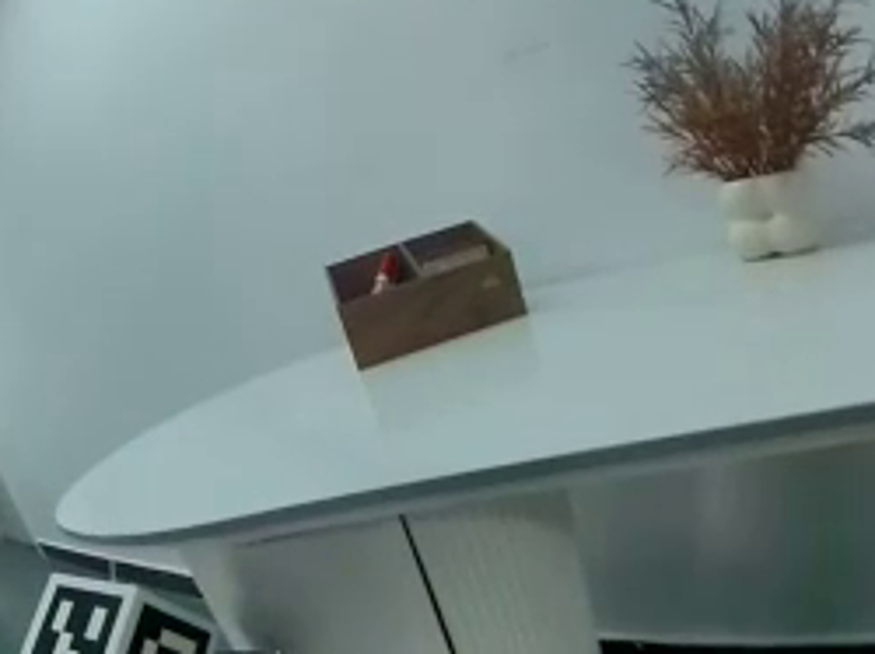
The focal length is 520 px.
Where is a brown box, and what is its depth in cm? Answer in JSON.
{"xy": [421, 288], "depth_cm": 53.9}
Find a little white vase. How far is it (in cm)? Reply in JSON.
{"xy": [775, 229], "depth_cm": 44.1}
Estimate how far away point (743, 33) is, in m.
0.493
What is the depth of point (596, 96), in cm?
61.5
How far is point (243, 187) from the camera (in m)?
0.958
